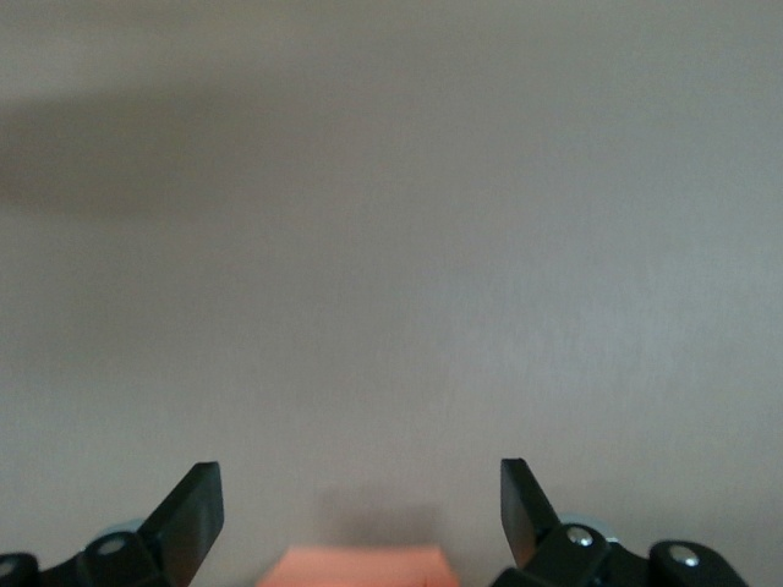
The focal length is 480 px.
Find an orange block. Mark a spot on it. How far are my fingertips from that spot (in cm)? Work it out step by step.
Where the fingertips would meet: at (363, 467), depth ~ 16.4 cm
Orange block: at (411, 565), depth ~ 19.8 cm
Forward = object depth - fingertip depth = 19.8 - 16.4 = 3.4 cm
Right of the fingertips ~ 1.8 cm
Down from the fingertips ~ 5.4 cm
Distance = sqrt(forward**2 + right**2 + down**2) = sqrt(3.4**2 + 1.8**2 + 5.4**2) = 6.6 cm
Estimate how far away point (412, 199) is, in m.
0.255
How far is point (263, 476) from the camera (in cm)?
21.0
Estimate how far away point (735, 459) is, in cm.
21.2
